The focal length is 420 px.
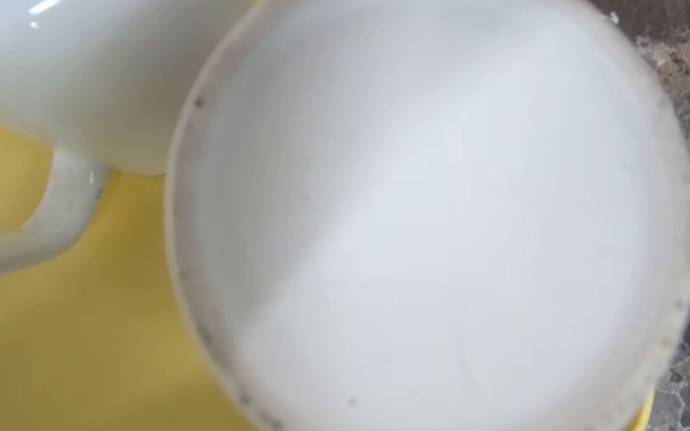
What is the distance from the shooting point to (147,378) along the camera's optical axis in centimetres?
14.6

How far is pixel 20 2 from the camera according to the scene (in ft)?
0.270

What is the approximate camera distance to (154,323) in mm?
150

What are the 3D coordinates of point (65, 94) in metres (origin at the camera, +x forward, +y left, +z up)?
(0.098, 0.060, 0.024)

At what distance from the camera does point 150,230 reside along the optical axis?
158 mm

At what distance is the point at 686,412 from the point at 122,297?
0.206m

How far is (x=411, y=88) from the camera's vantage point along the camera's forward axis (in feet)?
0.196

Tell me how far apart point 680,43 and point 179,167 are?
8.54 inches

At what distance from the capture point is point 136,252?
15.6cm

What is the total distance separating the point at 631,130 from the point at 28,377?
0.593 feet

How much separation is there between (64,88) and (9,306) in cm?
9.5

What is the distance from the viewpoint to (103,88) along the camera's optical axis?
102 mm

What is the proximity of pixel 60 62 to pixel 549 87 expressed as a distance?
0.302 feet

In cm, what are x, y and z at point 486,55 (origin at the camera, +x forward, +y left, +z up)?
(5.9, -2.0, 2.1)

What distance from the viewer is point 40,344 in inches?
5.89

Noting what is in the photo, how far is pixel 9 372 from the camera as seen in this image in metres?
0.148

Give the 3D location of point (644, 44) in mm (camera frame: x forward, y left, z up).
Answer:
(176, -131, 69)
